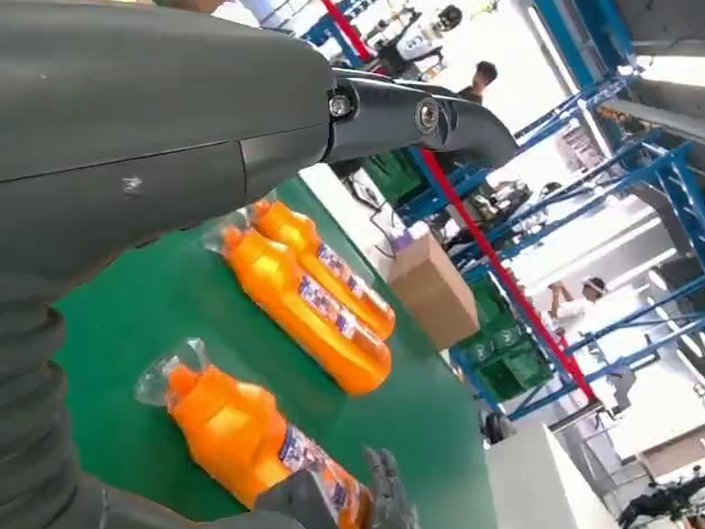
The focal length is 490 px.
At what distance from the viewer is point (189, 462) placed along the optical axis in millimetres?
395

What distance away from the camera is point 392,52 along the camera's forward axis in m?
3.726

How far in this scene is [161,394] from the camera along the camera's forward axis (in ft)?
1.249

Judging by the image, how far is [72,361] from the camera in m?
0.365

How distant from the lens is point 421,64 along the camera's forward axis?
393.1 centimetres
